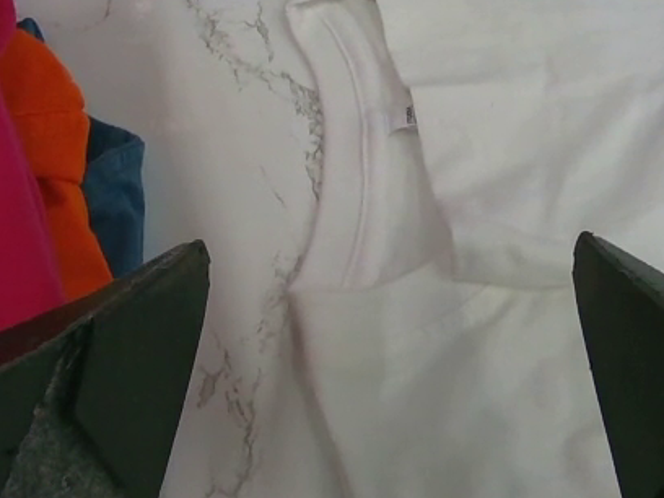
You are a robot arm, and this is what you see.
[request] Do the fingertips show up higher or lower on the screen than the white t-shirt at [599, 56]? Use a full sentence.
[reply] The fingertips are lower in the shot.
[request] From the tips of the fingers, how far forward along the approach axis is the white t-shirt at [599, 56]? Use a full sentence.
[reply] Looking down the gripper's axis, the fingertips are behind the white t-shirt at [599, 56] by 135 millimetres.
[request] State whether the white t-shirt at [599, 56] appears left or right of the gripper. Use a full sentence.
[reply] The side of the gripper that the white t-shirt at [599, 56] is on is the right.
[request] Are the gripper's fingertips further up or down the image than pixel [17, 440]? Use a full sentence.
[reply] The gripper's fingertips are further up in the image.
